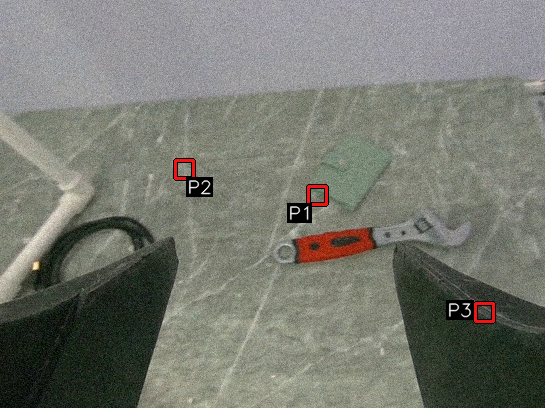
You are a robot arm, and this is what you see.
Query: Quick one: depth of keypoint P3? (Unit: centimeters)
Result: Approx. 7.4 cm.
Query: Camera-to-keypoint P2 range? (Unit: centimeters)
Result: Approx. 60.0 cm.
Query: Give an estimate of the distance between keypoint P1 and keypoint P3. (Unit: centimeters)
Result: Approx. 46.3 cm.
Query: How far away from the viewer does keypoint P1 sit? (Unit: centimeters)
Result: Approx. 53.5 cm.
